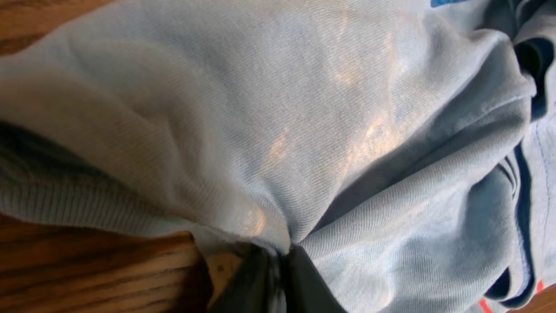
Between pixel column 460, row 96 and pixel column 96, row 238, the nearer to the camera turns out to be pixel column 96, row 238.
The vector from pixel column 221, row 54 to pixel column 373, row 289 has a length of 109 millimeters.
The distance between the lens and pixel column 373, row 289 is 118 millimeters.
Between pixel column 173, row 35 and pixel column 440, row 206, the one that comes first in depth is pixel column 173, row 35.
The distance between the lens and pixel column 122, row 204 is 86 millimeters.
